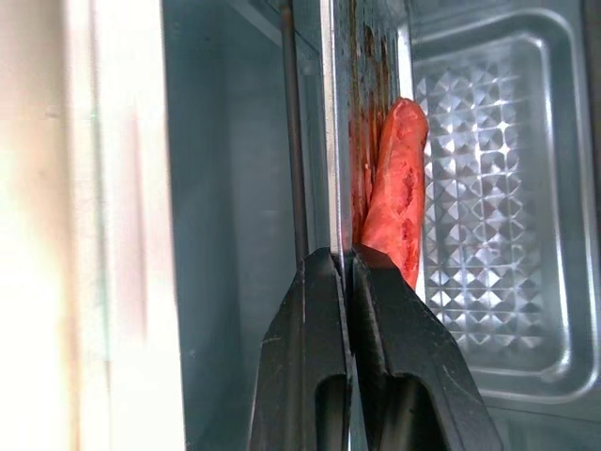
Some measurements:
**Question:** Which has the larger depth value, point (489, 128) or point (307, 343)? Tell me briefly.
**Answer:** Of point (489, 128) and point (307, 343), the camera is farther from point (489, 128).

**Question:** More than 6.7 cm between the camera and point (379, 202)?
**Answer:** Yes.

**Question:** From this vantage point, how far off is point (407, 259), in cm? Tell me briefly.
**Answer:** Point (407, 259) appears at a camera distance of 10.6 cm.

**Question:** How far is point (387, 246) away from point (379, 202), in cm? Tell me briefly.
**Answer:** The estimated distance from point (379, 202) to point (387, 246) is 1.5 cm.

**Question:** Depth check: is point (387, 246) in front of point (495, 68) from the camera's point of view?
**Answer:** Yes.

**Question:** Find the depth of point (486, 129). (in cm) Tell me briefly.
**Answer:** The depth of point (486, 129) is 24.5 cm.

